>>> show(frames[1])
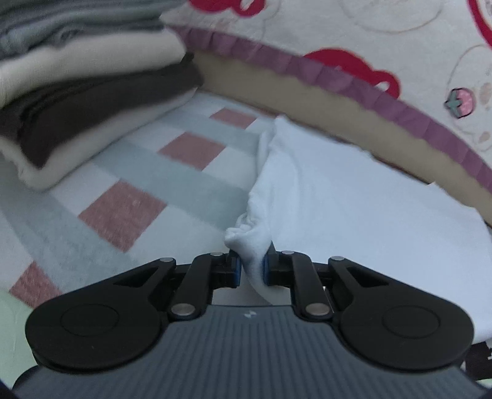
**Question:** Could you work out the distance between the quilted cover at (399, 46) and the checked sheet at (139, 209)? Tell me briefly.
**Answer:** ~17.6 inches

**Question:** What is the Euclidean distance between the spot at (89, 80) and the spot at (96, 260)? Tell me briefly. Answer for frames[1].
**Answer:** Roughly 7.4 inches.

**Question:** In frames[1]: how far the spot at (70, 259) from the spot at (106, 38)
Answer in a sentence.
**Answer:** It comes to 8.8 inches.

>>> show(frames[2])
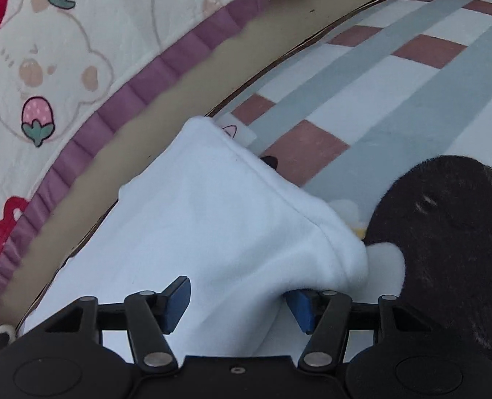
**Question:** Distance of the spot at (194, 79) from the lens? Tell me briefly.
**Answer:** 14.1 inches or so.

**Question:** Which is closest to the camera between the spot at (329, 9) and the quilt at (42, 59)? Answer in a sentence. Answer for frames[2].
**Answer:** The quilt at (42, 59) is in front.

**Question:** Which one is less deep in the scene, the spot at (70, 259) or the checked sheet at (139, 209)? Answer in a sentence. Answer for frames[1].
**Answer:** The spot at (70, 259) is closer to the camera.

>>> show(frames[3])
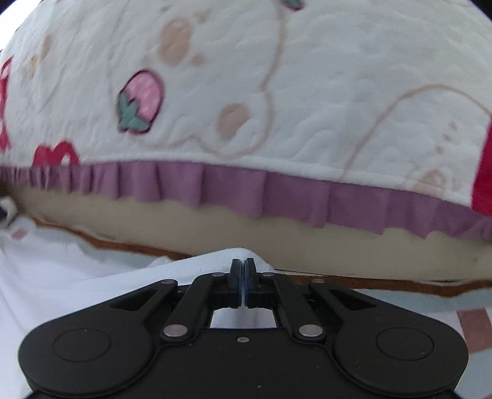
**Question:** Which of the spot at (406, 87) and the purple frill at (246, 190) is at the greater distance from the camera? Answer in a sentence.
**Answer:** The purple frill at (246, 190) lies farther out.

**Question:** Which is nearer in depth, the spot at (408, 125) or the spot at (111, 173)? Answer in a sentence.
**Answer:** The spot at (408, 125) sits closer.

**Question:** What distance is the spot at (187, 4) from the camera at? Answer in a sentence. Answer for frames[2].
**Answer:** The depth is 11.4 inches.

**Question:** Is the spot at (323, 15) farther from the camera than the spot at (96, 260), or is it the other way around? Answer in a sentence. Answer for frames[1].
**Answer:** The spot at (323, 15) is more distant.

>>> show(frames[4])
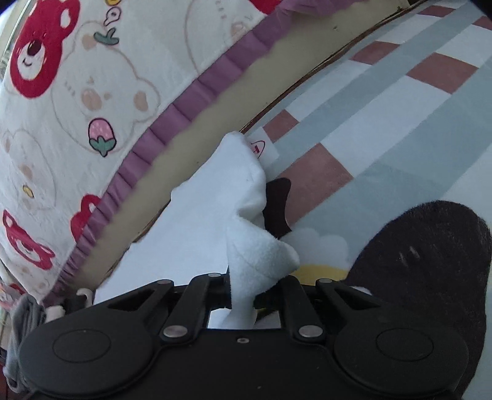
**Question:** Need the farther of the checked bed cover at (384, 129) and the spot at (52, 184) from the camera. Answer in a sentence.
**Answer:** The spot at (52, 184) is farther.

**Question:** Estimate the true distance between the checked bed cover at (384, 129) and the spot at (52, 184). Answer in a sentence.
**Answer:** It's about 23.3 inches.

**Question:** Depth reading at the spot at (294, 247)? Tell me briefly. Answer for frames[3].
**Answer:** Depth: 9.2 inches.

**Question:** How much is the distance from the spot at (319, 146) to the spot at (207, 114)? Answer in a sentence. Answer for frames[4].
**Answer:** It's about 8.4 inches.

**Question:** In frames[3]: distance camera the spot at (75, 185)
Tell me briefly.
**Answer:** Looks like 11.4 inches.

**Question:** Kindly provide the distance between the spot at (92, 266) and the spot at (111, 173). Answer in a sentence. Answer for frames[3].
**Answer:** It comes to 5.0 inches.

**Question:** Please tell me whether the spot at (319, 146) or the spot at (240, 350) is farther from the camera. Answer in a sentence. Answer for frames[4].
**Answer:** The farther one is the spot at (319, 146).

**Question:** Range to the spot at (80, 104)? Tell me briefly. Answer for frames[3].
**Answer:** Somewhere near 8.5 inches.

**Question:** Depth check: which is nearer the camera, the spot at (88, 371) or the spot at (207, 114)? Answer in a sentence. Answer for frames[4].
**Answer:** It's the spot at (88, 371).

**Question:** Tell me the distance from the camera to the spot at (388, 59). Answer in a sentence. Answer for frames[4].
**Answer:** Its depth is about 7.9 inches.

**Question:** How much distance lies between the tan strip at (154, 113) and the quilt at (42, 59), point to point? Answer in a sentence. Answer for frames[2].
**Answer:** The distance is about 7.7 inches.

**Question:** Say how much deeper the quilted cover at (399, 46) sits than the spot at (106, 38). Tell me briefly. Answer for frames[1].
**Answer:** Around 3.6 inches deeper.

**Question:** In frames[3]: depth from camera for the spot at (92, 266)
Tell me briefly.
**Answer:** Maybe 10.1 inches.

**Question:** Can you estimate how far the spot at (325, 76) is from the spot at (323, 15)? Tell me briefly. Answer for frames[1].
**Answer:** approx 4.7 inches

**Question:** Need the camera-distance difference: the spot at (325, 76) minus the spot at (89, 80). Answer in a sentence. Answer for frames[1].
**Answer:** It's 6.8 inches farther away.

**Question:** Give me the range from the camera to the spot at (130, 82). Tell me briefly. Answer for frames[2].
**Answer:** Depth: 12.8 inches.

